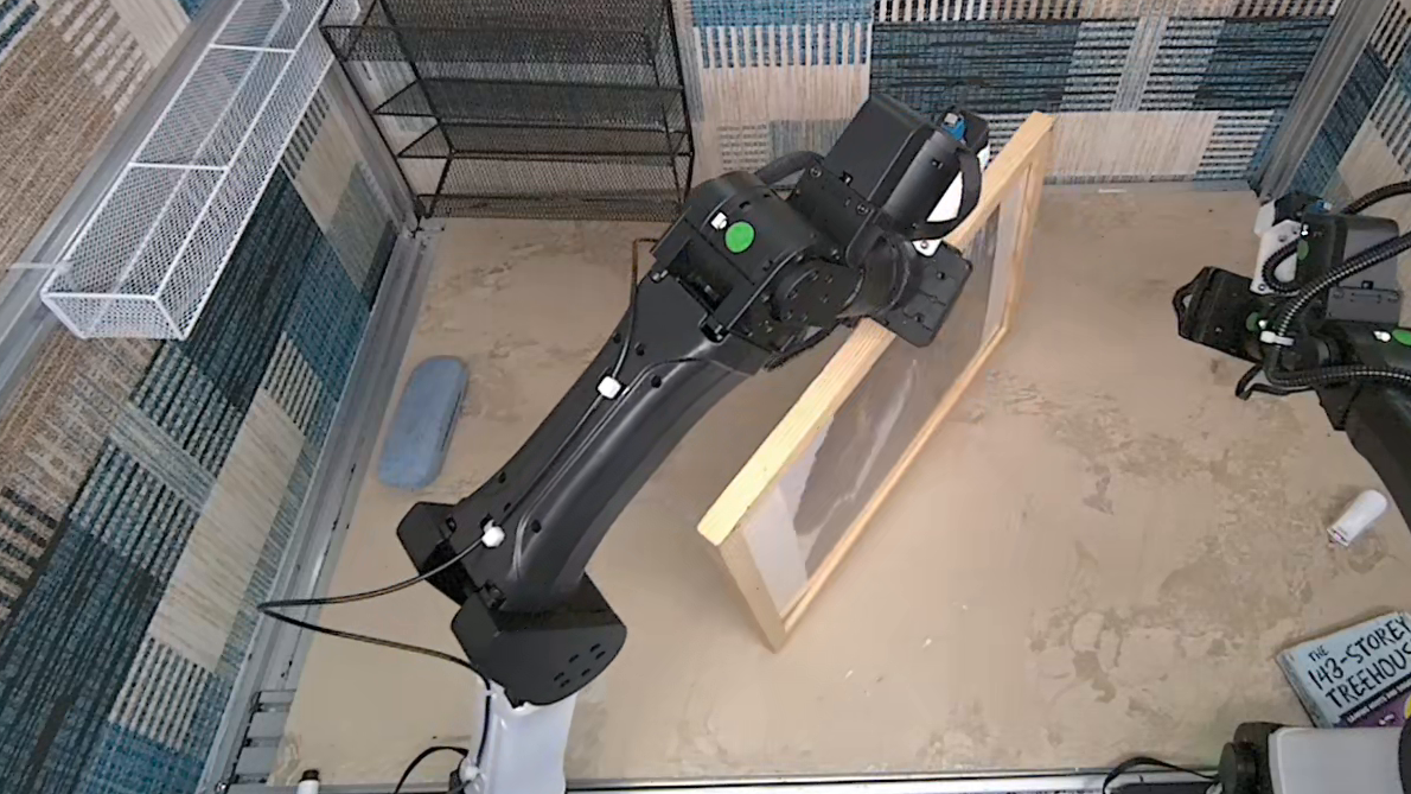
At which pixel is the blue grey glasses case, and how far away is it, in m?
(425, 418), 0.983 m
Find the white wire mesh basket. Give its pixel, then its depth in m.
(147, 253), 0.720 m
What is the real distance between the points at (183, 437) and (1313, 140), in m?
1.324
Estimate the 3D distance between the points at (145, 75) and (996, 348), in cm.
85.3
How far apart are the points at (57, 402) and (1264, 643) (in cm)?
105.3
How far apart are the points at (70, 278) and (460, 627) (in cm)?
45.7
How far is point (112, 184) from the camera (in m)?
0.702
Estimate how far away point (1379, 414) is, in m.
0.558
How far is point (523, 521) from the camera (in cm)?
44.0
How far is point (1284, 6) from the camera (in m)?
1.070
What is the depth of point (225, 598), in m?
0.868
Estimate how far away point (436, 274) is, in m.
1.167
